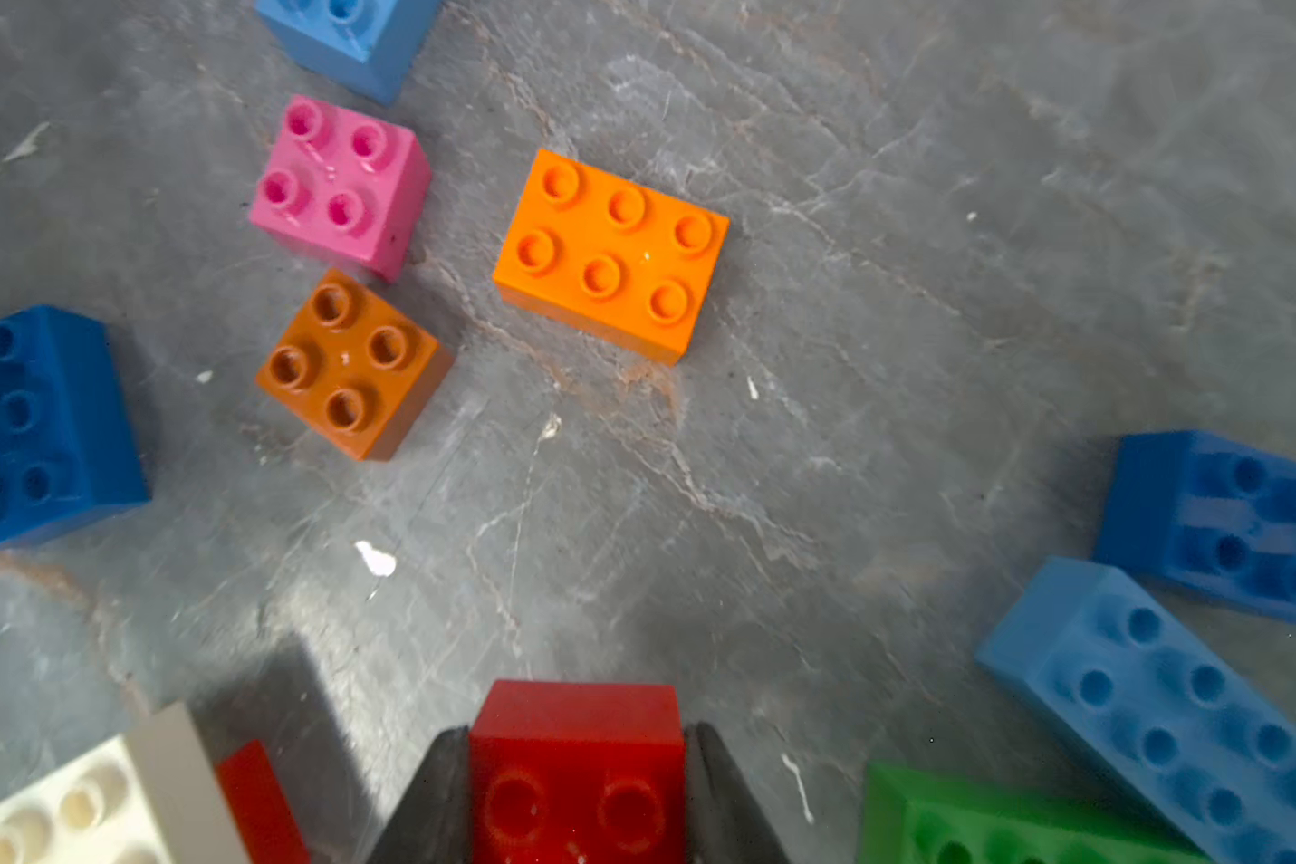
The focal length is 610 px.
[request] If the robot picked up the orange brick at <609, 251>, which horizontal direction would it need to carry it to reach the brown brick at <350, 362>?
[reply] Left.
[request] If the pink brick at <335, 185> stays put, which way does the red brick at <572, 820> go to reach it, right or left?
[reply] Left.
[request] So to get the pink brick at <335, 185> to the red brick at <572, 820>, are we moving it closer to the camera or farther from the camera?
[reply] Closer.
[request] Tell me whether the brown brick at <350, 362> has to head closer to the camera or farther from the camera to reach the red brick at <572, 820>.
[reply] Closer.
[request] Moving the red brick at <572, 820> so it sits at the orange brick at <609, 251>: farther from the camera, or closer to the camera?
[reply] Farther.
